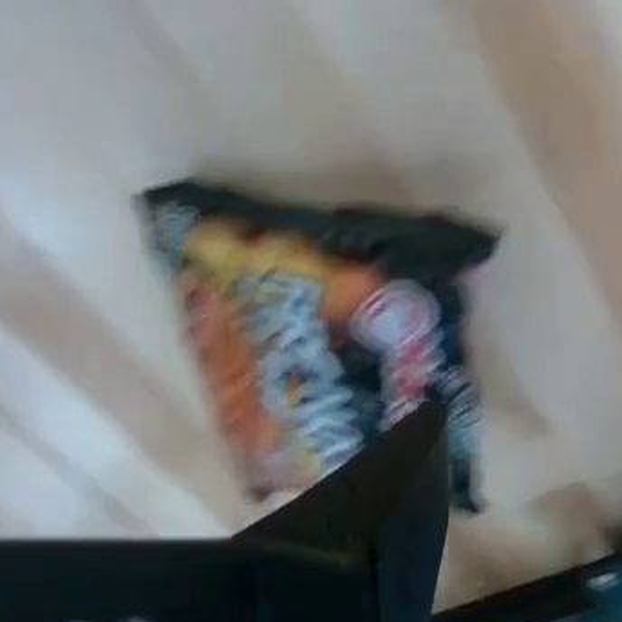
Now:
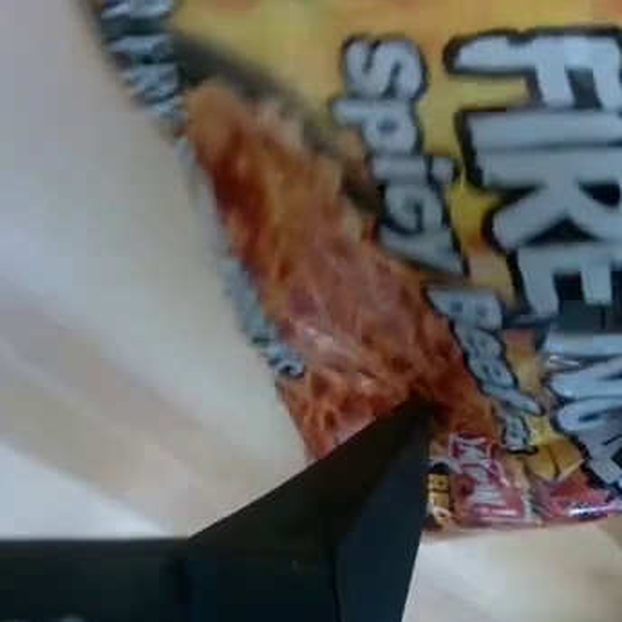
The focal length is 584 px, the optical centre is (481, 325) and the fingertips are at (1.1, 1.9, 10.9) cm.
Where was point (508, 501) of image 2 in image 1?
[300, 478]
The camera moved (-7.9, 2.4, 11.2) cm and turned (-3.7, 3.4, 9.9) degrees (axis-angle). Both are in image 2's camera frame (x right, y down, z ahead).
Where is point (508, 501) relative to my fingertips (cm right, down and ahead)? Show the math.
In image 1: (300, 478)
Lens distortion: small
Without the rotation = (300, 478) rotated by (3.7, -3.4, -9.9) degrees = (291, 473)
Shift in x = 291 − 508 = -217 px
Pixels from centre = 291 − 481 = -190 px
Depth = (focal length × move right − pixels from centre × move ahead) / shift = (584 × (-7.9) − (-190) × 11.2) / (-217) = (-4613.6 − (-2128)) / (-217) = -2485.6 / (-217) = 11.5 cm
Right of the camera = (x − centre x) × depth / focal length = (508 − 481) × 11.5 / 584 = 0.5 cm
Down from the camera = (y − centre y) × depth / focal length = (501 − 325) × 11.5 / 584 = 3.5 cm
From the fingertips = (right, down, depth) − fingertips = (0.5, 3.5, 11.5) − (1.1, 1.9, 10.9) = (-0.6, 1.6, 0.6) cm
Between the fingers? maybe
